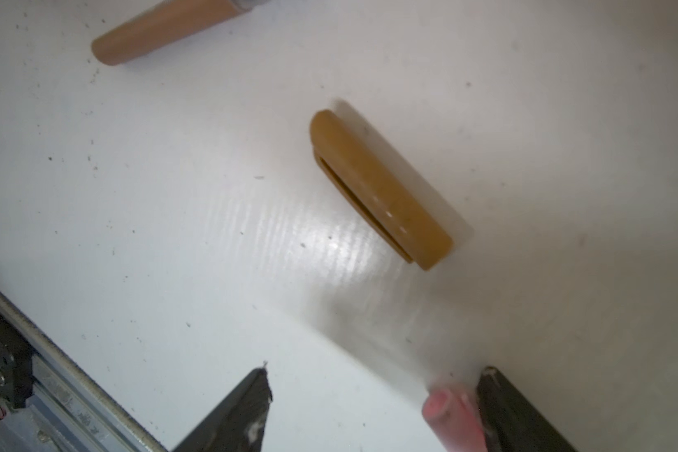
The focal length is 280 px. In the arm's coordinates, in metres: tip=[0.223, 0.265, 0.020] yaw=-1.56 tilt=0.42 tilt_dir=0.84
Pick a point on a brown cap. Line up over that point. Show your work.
Brown cap: at (379, 187)
Going straight down, the gripper lands at: (384, 358)
Gap right in the image: about 0.001 m
Gap up in the image: about 0.063 m
Image right, in the arm's axes = (cos(yaw), sin(yaw)) = (cos(-1.56), sin(-1.56)) = (0.011, -1.000)
Image up, in the arm's axes = (-sin(yaw), cos(yaw)) = (1.000, 0.011)
Move = gap right * image right + gap up * image up = 0.001 * (0.011, -1.000) + 0.063 * (1.000, 0.011) = (0.063, 0.000) m
Target = tip + move = (0.223, 0.265) + (0.063, 0.000) = (0.286, 0.265) m
Length of the move = sqrt(0.063^2 + 0.000^2) = 0.063 m
Lined up before the move (within 0.02 m)? 0.063 >= 0.02, so no
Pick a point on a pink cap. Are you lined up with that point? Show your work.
Pink cap: at (449, 418)
Going straight down, the gripper lands at: (384, 358)
Gap right in the image: about 0.027 m
Gap up in the image: about -0.010 m
Image right, in the arm's axes = (cos(yaw), sin(yaw)) = (cos(-1.56), sin(-1.56)) = (0.011, -1.000)
Image up, in the arm's axes = (-sin(yaw), cos(yaw)) = (1.000, 0.011)
Move = gap right * image right + gap up * image up = 0.027 * (0.011, -1.000) + (-0.010) * (1.000, 0.011) = (-0.010, -0.027) m
Target = tip + move = (0.223, 0.265) + (-0.010, -0.027) = (0.213, 0.238) m
Length of the move = sqrt((-0.010)^2 + (-0.027)^2) = 0.029 m
Lined up (within 0.02 m)? 0.029 >= 0.02, so no
